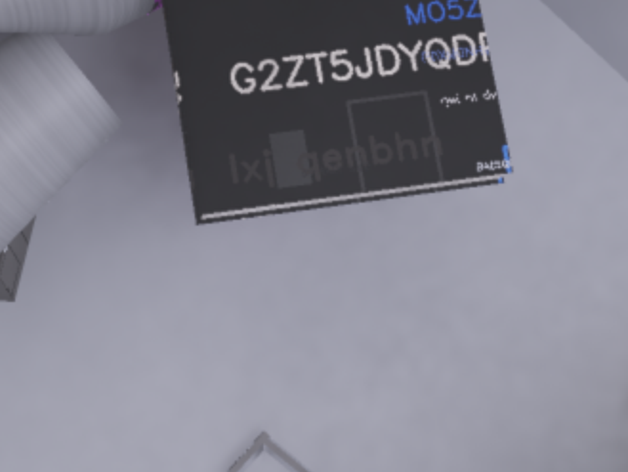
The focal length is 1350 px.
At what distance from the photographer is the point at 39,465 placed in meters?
0.606

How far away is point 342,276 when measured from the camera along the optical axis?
0.638 metres

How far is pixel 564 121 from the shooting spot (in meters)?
0.667

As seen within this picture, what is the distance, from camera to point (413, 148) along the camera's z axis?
1.753 feet

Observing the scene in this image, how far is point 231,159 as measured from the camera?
1.725 feet

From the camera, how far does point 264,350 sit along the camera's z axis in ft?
2.046

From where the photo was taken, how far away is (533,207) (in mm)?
647

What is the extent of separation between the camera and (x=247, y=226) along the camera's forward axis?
654 millimetres
